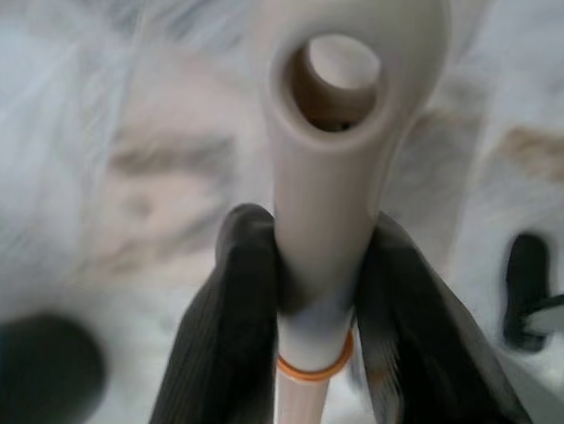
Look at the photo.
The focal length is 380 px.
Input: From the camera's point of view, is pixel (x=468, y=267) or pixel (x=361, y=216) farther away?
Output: That's pixel (x=468, y=267).
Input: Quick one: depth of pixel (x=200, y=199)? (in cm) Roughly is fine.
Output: That's 68 cm.
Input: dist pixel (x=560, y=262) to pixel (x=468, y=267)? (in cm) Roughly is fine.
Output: approx 15 cm
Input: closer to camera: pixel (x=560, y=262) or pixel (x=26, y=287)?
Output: pixel (x=560, y=262)
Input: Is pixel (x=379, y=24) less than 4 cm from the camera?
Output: No
